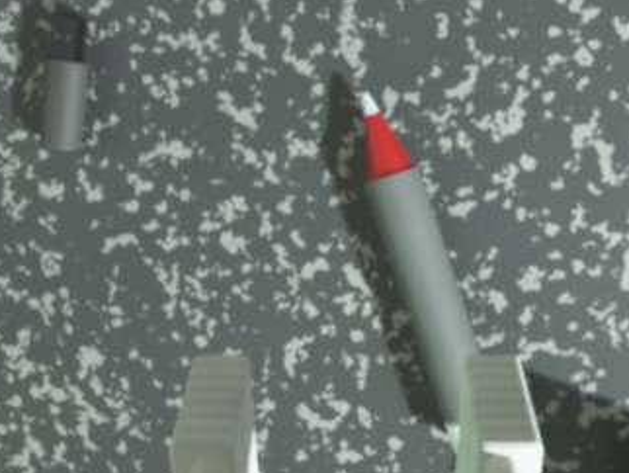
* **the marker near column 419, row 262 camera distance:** 0.252m
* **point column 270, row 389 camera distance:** 0.287m
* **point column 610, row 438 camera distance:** 0.259m
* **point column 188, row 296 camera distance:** 0.290m
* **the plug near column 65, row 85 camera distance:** 0.279m
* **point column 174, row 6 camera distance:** 0.276m
